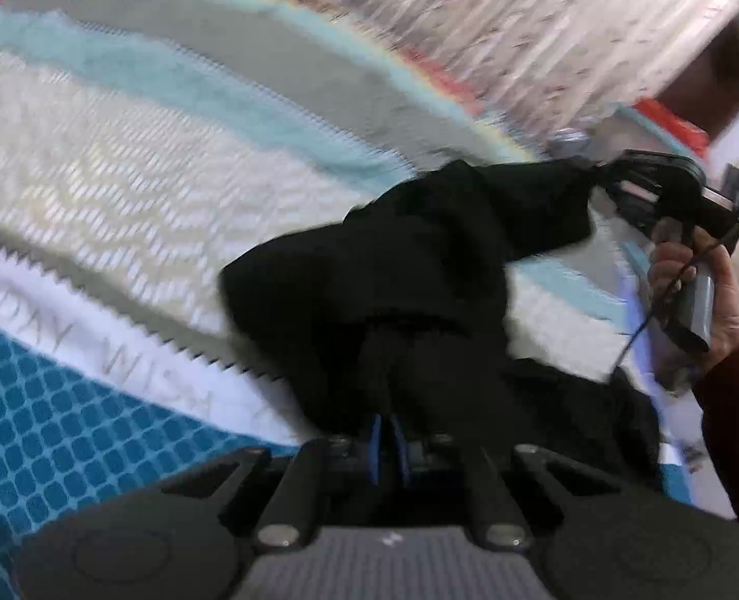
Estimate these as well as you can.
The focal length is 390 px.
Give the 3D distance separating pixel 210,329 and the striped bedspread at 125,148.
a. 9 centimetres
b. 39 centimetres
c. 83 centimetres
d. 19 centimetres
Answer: d.
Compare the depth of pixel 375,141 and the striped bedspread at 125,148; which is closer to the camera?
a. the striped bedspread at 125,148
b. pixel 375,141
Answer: a.
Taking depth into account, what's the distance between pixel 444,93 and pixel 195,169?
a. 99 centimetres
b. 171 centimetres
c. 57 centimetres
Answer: c.
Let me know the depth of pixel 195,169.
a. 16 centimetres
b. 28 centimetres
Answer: b.
